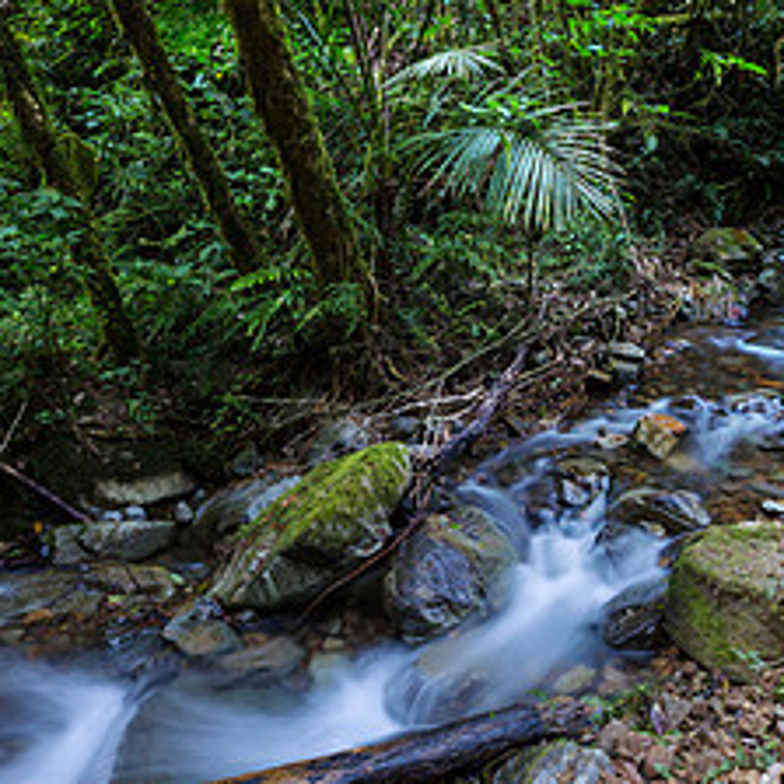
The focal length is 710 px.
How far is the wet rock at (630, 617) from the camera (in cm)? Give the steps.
Endpoints: (639, 582), (639, 650)
Physical span ≈ 28.7 cm
Apparent span = 650 − 582 = 68 px
Distance = focal length × physical span ÷ apparent span = 710 × 28.7 ÷ 68 = 299.7 cm
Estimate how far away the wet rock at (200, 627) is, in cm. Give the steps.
Endpoints: (176, 649), (226, 616)
Physical span ≈ 26.7 cm
Apparent span = √((226 − 176)² + (649 − 616)²) = 60 px
Distance = focal length × physical span ÷ apparent span = 710 × 26.7 ÷ 60 = 315.9 cm
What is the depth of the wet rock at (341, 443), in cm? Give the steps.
Endpoints: (303, 455), (370, 430)
Physical span ≈ 42.7 cm
Apparent span = √((370 − 303)² + (455 − 430)²) = 72 px
Distance = focal length × physical span ÷ apparent span = 710 × 42.7 ÷ 72 = 421.1 cm
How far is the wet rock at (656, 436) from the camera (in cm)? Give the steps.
Endpoints: (637, 420), (677, 447)
Physical span ≈ 29.6 cm
Apparent span = √((677 − 637)² + (447 − 420)²) = 48 px
Distance = focal length × physical span ÷ apparent span = 710 × 29.6 ÷ 48 = 437.8 cm
